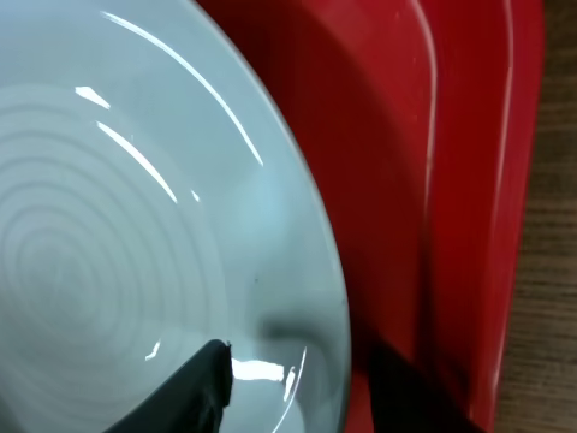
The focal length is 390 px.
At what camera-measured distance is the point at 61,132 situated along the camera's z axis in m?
0.107

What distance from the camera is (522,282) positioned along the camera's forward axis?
8.5cm

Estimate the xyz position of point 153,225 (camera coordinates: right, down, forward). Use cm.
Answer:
(-3.6, 0.2, 10.3)

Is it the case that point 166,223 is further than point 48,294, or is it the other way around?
point 48,294

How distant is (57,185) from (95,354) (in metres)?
0.053

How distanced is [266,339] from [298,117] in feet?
0.181

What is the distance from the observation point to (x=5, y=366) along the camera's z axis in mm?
138

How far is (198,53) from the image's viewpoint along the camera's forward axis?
0.088m

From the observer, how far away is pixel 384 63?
0.081 m

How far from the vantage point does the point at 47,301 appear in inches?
4.83

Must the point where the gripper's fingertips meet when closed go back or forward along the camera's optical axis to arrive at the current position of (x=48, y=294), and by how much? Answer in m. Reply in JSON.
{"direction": "forward", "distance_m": 0.027}

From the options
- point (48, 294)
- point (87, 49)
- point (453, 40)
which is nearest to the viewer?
point (453, 40)

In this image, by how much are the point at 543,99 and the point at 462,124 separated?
1.7 centimetres

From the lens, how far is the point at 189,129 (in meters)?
0.094

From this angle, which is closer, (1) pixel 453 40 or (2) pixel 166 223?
(1) pixel 453 40

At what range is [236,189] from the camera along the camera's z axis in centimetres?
9.4

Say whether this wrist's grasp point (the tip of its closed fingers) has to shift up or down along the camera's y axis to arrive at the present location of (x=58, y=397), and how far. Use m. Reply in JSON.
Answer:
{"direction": "down", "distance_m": 0.026}

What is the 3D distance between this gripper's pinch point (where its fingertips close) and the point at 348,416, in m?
0.023

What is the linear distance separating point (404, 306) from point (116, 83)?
0.294ft

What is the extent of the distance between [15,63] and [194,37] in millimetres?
56

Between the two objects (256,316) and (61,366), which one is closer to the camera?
(256,316)

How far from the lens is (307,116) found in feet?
0.287

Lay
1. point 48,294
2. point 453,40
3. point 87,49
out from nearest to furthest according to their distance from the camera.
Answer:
point 453,40 < point 87,49 < point 48,294

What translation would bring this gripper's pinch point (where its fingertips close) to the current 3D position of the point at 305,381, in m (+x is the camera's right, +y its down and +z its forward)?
(0.002, 0.006, 0.001)

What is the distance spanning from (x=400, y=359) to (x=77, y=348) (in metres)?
0.100

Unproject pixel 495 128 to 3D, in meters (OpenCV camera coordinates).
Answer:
(0.040, -0.017, 0.073)

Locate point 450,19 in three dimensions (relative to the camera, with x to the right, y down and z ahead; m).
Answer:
(0.031, -0.038, 0.074)
